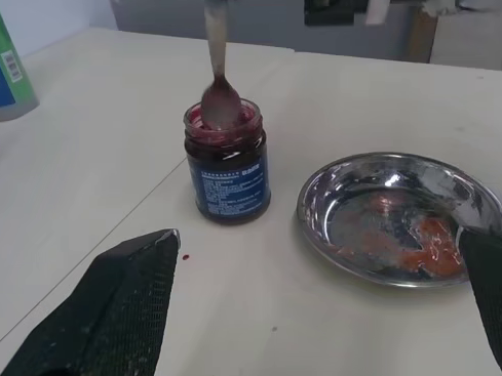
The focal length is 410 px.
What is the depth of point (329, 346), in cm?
22.5
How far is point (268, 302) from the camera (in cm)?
25.0
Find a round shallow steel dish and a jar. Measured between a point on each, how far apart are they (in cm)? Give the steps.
Round shallow steel dish: pixel (367, 205), depth ~ 31.0 cm
Jar: pixel (228, 164), depth ~ 27.4 cm
Gap in the image plane ~ 10.5 cm
Depth gap = 31.0 - 27.4 = 3.6 cm
Straight-line distance = sqrt(gap in the image plane**2 + depth gap**2) = sqrt(10.5**2 + 3.6**2) = 11.1 cm
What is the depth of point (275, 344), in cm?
22.7
